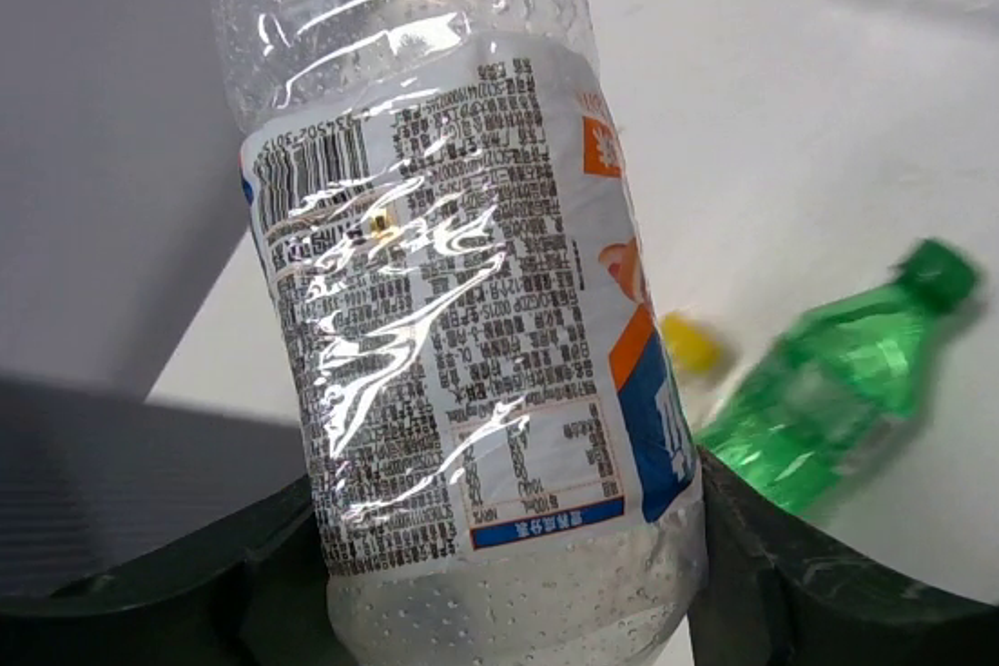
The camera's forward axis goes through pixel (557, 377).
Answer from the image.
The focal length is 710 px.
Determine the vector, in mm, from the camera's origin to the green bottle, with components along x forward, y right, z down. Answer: (279, 110, 3)
